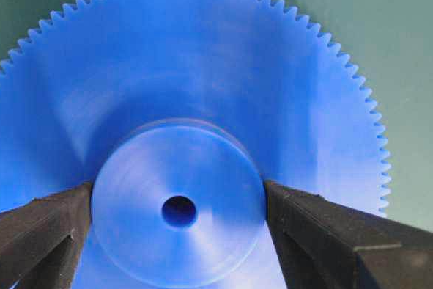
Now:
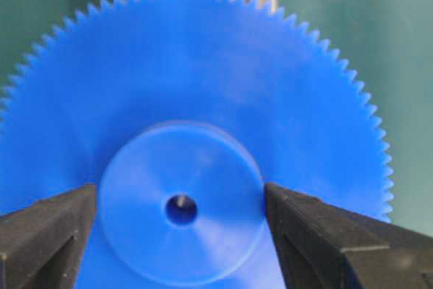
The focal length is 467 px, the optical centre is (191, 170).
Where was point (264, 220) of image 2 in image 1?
moved
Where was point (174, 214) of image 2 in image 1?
moved
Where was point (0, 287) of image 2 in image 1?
on the gripper
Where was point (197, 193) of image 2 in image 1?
moved
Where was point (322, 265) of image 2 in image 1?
on the gripper
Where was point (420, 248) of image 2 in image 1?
on the gripper
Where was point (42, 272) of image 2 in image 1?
on the gripper
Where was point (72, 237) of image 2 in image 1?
on the gripper
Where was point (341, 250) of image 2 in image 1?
on the gripper
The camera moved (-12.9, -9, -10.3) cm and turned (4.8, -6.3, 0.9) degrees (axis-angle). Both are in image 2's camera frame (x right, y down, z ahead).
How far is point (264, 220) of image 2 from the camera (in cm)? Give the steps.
Same point in image 1: it moved, so can't triangulate
Depth by eye ~ 16.2 cm
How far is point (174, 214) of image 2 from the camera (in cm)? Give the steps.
Same point in image 1: it moved, so can't triangulate
Depth by eye ~ 17.0 cm
